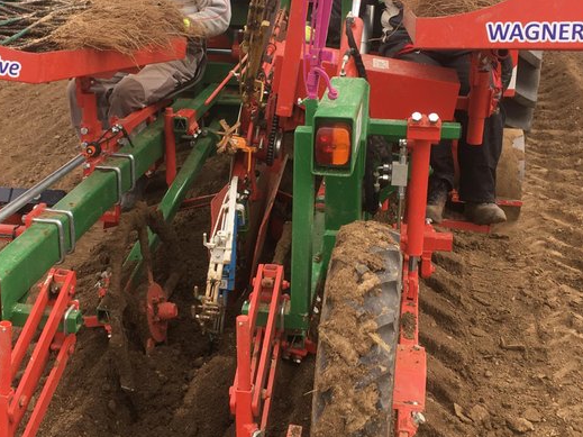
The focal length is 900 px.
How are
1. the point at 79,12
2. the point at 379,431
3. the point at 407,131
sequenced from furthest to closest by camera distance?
the point at 79,12
the point at 407,131
the point at 379,431

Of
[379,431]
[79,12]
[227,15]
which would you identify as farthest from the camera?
[227,15]

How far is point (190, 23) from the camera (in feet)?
12.7

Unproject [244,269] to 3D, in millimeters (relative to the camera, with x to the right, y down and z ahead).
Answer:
(-180, 191, 3408)

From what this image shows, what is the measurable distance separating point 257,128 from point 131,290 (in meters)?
0.76

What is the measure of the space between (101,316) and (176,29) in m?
1.23

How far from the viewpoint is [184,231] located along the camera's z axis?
4.30 m

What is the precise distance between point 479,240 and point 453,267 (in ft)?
1.24

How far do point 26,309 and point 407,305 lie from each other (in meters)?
1.19

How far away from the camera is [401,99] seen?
343cm

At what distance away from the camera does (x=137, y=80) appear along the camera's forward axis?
12.5ft

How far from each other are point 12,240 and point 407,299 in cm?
133

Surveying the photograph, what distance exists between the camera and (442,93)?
3.39 m

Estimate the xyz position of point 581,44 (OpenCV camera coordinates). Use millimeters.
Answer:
(882, -531, 2765)

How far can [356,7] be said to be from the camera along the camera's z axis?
11.7 feet

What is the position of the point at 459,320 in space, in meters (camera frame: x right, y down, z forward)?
(0.71, 0.43, 3.84)

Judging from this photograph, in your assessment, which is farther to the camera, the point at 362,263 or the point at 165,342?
the point at 165,342

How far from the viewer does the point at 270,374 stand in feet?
8.75

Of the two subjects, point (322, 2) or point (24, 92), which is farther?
point (24, 92)

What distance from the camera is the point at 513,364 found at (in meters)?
3.58

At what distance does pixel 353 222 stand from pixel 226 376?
96cm

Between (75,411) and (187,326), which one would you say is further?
(187,326)

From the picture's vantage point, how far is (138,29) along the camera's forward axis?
11.0 ft
